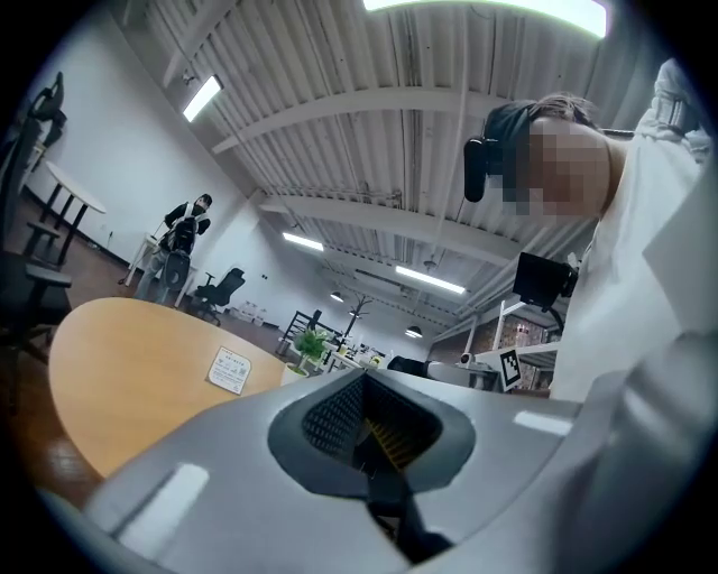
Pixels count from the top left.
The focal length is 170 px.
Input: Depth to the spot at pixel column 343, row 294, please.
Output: Depth: 5.18 meters.
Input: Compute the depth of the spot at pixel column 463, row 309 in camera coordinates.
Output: The spot at pixel column 463, row 309 sits about 3.85 meters away.
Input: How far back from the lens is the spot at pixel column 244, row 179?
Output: 3.10 meters from the camera.
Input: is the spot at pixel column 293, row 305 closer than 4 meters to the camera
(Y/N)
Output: N.
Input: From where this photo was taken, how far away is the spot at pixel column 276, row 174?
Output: Estimated at 2.82 meters.
